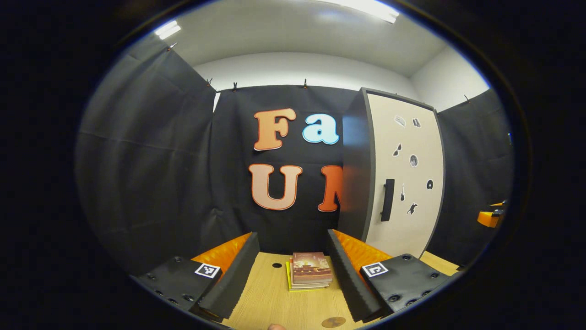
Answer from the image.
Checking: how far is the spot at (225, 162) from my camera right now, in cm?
90.3 centimetres or so.
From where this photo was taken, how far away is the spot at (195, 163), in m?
I'd say 0.731 metres.
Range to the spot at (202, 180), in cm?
The camera is 78.9 centimetres from the spot at (202, 180).
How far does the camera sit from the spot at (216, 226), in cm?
About 82.4 centimetres from the camera.
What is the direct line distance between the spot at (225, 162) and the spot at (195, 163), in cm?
My estimate is 21.3 centimetres.
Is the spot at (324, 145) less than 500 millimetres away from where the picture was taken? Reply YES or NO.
NO
